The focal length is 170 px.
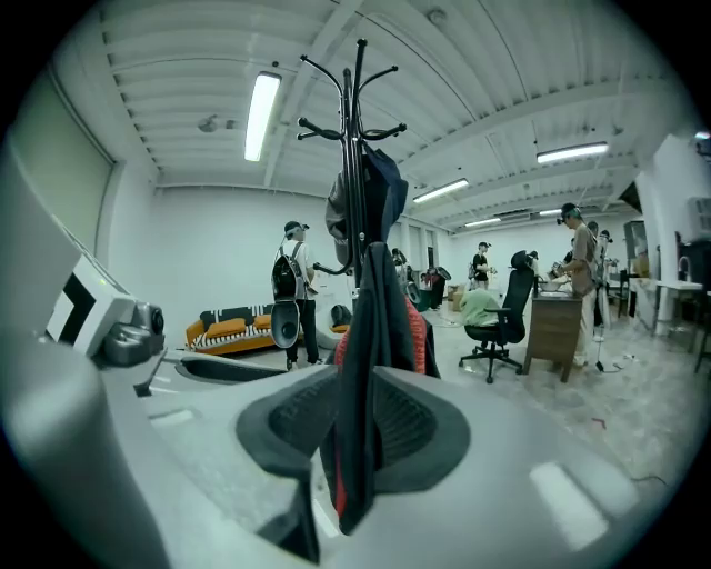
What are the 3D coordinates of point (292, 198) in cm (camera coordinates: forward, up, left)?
(285.6, 160.5, 120.9)

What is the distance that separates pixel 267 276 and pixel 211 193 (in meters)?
1.753

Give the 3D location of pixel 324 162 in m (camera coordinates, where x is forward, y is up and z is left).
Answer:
(2.330, 1.936, 0.511)

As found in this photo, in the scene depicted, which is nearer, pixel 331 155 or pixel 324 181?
pixel 331 155

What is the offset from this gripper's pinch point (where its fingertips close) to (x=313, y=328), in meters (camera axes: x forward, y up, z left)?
(1.738, -0.462, 0.483)

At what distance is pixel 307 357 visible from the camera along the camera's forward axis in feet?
6.472

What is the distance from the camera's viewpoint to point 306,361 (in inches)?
73.83

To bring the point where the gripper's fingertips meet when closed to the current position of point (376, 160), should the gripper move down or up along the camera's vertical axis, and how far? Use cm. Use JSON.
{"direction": "up", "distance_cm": 32.2}

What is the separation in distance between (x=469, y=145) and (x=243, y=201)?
372.7cm

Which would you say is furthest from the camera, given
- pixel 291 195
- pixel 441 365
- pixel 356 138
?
pixel 291 195

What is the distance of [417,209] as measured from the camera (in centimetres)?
403.8

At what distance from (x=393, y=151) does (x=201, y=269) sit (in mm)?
3535

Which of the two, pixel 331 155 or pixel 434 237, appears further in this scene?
pixel 434 237

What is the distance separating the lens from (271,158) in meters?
1.795

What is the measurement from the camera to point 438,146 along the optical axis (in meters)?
1.827

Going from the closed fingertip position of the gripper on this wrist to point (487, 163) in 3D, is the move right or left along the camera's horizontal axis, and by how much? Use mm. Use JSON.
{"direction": "right", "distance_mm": 2308}

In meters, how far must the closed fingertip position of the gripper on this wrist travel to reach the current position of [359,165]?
0.385

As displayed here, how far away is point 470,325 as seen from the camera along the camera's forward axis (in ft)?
4.980

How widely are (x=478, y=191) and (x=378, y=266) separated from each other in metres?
4.284

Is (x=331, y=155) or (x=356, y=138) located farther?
(x=331, y=155)

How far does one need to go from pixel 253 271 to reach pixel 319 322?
1.409 m

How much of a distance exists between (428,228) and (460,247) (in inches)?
50.27

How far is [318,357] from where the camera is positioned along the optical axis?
1.859 m

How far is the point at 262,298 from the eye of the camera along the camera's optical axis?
2.625 meters

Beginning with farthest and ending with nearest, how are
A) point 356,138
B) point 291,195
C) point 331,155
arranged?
point 291,195 > point 331,155 > point 356,138

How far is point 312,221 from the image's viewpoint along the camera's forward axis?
307.6cm

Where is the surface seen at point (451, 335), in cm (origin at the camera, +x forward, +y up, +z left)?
(243.4, -83.6, -152.9)
